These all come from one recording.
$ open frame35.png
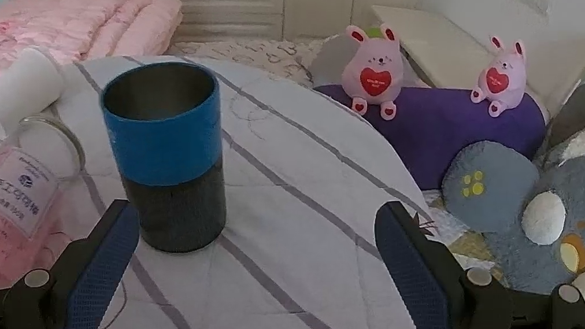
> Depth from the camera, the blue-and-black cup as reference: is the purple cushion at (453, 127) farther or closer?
farther
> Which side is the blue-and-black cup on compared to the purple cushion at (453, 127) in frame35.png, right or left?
left
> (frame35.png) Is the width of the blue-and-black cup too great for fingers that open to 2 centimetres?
yes
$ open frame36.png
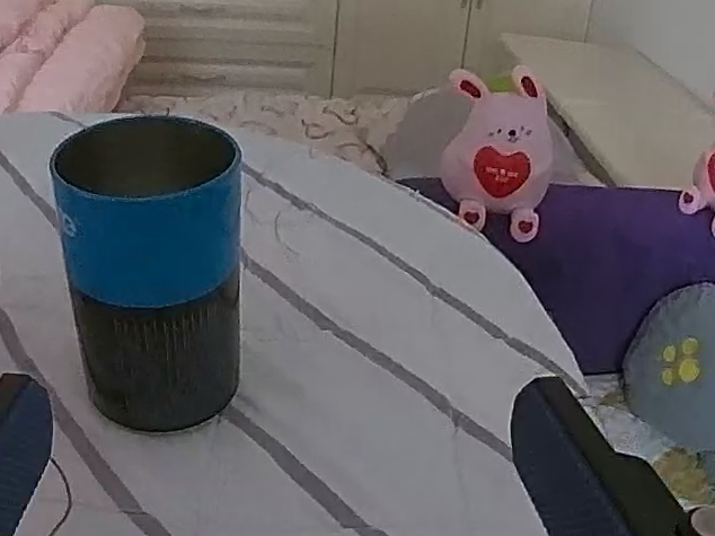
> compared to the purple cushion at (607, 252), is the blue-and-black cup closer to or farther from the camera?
closer
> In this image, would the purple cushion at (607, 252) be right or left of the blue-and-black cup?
right
